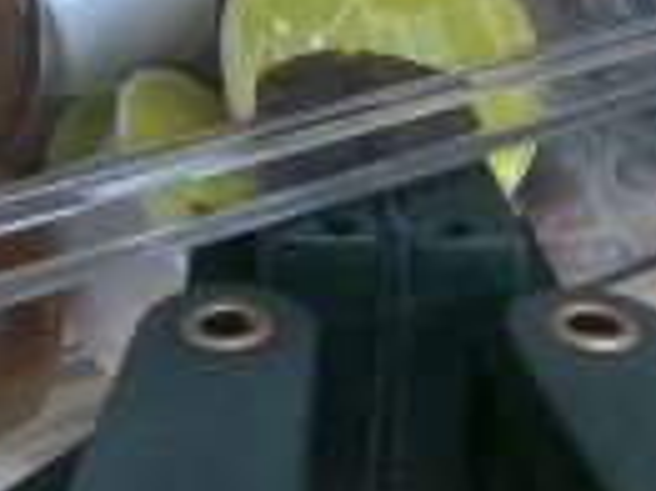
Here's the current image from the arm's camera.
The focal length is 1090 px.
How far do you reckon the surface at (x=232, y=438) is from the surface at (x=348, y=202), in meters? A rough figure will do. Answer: 0.03
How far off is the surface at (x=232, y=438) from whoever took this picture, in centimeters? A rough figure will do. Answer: 7
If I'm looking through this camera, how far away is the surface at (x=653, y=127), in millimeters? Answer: 234
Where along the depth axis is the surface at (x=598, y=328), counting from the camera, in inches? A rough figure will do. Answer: 3
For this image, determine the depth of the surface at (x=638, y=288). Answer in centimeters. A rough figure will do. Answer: 29
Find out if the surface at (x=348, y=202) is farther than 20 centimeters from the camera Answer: nope
